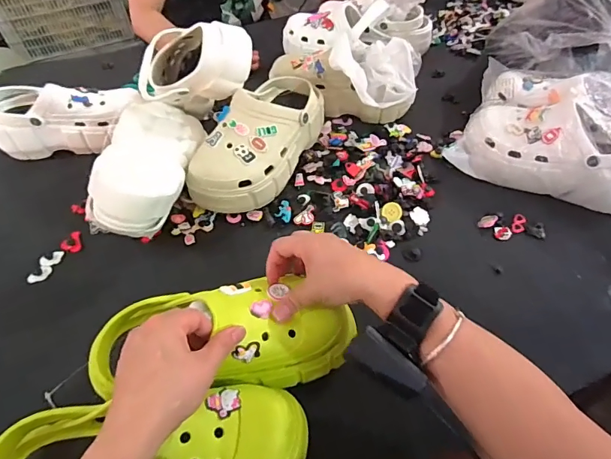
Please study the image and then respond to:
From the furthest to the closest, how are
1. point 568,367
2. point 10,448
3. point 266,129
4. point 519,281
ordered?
point 266,129 → point 519,281 → point 568,367 → point 10,448

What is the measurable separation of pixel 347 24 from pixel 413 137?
0.257 meters

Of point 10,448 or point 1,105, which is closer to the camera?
point 10,448

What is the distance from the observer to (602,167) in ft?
1.799

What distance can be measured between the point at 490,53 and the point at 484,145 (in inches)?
10.18

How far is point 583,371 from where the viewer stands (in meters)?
0.485

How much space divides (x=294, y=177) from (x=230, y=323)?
1.068ft

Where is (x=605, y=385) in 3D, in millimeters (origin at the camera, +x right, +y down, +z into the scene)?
(852, 443, 1175)

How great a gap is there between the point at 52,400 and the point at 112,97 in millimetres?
476

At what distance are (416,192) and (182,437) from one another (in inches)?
17.27

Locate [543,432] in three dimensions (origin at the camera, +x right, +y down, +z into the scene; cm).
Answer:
(18.4, 15.7, 32.5)

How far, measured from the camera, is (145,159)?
1.878 ft

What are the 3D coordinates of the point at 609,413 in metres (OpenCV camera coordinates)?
(0.834, 0.504, 1.138)

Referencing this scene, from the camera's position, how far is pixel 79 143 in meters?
0.745

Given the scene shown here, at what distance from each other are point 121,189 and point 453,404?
423mm

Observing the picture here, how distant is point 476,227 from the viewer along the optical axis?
597 millimetres

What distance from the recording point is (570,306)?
0.520 metres

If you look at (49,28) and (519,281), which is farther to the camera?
(49,28)

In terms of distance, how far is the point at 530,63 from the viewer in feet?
2.359

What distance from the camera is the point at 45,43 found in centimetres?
238.9

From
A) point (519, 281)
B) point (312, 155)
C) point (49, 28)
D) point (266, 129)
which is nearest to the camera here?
point (519, 281)

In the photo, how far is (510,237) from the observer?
583mm
